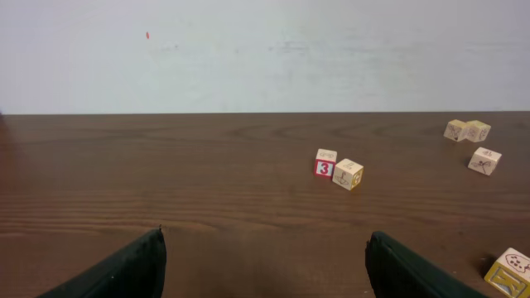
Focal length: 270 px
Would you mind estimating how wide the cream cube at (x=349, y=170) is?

3.9 centimetres.

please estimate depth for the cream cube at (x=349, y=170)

37.4 centimetres.

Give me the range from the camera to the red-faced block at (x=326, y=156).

40.4 centimetres.

